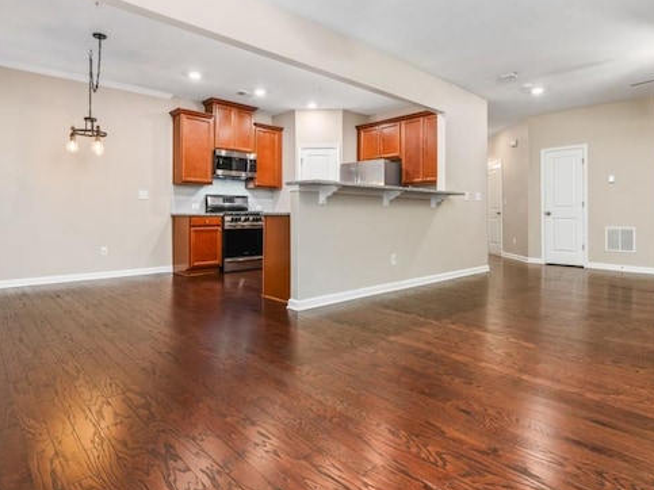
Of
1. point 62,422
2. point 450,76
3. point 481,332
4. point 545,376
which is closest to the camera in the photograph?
point 62,422

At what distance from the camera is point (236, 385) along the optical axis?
2.15 metres

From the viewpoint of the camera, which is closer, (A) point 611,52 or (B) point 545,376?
(B) point 545,376

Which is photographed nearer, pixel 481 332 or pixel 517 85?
pixel 481 332

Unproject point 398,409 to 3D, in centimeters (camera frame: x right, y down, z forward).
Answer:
(33, 76, 190)

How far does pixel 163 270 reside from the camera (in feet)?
20.0

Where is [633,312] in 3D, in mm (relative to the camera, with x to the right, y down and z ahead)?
(2818, 611, 3762)

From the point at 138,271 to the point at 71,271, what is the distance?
33.9 inches

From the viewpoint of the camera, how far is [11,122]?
4721 millimetres

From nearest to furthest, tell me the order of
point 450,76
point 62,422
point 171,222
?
1. point 62,422
2. point 450,76
3. point 171,222

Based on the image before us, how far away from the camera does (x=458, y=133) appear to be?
5.64 m

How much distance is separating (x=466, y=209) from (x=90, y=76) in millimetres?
5353

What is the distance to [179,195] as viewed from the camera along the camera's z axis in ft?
20.5

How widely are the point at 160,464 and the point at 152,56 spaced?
4.46 metres

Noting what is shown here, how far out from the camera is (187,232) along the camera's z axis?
580 centimetres

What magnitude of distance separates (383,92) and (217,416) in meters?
3.76

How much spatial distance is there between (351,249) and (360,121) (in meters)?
3.80

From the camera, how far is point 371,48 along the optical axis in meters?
4.20

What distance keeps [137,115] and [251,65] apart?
2.07 meters

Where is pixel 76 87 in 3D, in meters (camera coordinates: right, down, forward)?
(-3.29, -2.07, 5.15)

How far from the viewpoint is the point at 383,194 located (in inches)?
180

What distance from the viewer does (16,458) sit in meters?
1.50

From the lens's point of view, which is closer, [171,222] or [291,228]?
[291,228]
